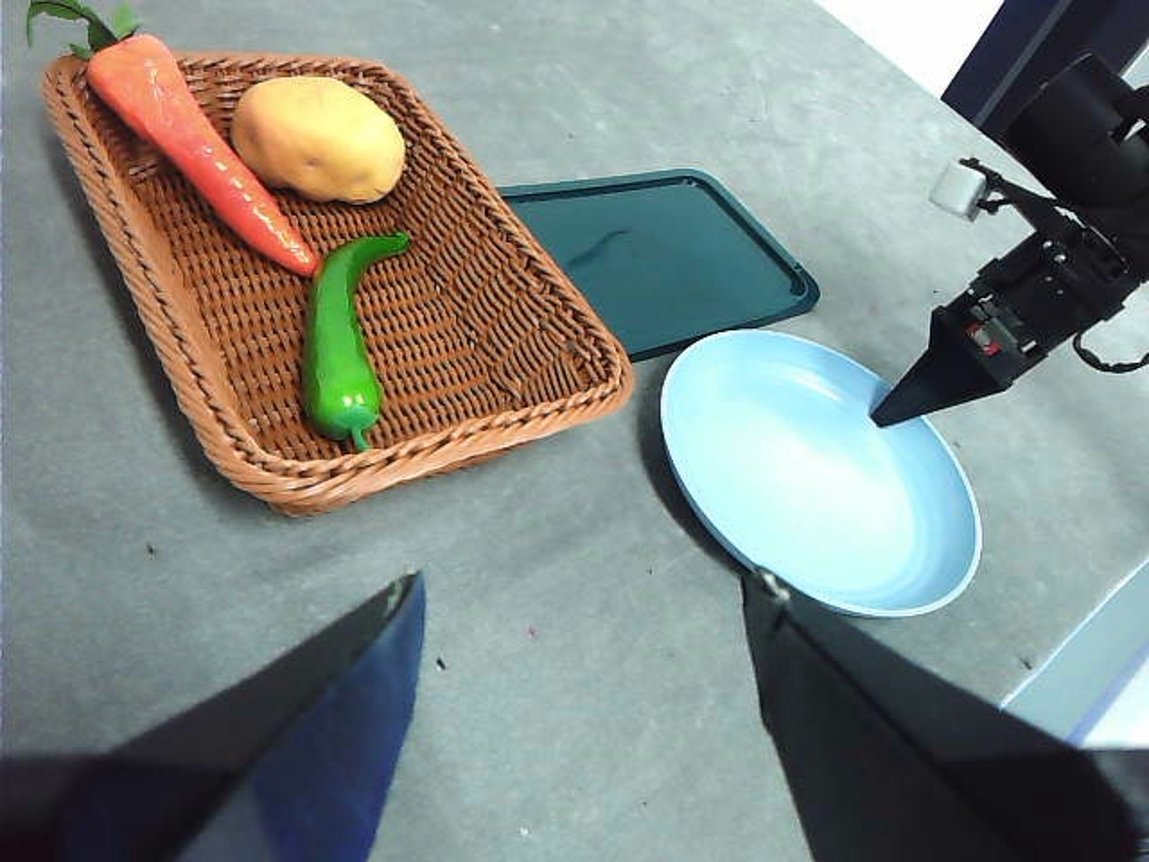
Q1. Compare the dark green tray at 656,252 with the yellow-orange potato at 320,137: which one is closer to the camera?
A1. the yellow-orange potato

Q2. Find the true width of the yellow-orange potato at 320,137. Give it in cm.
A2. 6.4 centimetres

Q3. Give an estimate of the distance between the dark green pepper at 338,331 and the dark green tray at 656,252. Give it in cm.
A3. 27.0 centimetres

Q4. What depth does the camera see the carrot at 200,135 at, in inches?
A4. 15.6 inches

